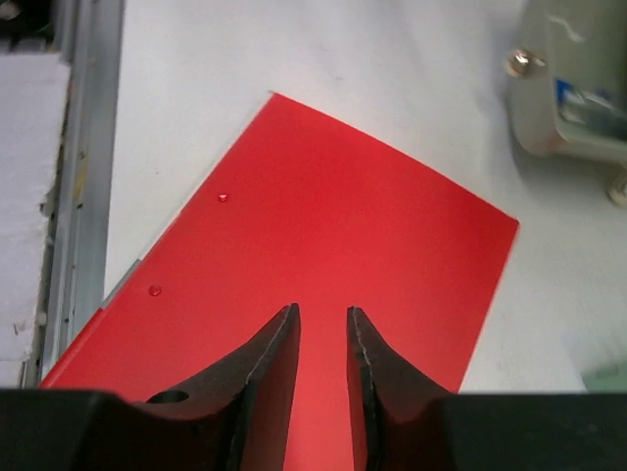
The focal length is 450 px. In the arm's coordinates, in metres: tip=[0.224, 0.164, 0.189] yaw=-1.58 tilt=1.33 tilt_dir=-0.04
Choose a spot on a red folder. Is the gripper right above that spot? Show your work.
Red folder: at (313, 216)
Spot straight below the gripper: (299, 398)
Offset right in the picture: about 0.004 m
Offset up in the picture: about 0.139 m
Picture right, in the arm's axes = (cos(yaw), sin(yaw)) = (cos(-1.58), sin(-1.58)) = (-0.009, -1.000)
Picture up, in the arm's axes = (-sin(yaw), cos(yaw)) = (1.000, -0.009)
Move = offset right * picture right + offset up * picture up = 0.004 * (-0.009, -1.000) + 0.139 * (1.000, -0.009) = (0.139, -0.005) m
New position = tip + move = (0.224, 0.164) + (0.139, -0.005) = (0.363, 0.159) m
Length of the move = sqrt(0.139^2 + (-0.005)^2) = 0.139 m
Lined up (within 0.02 m)? 0.139 >= 0.02, so no
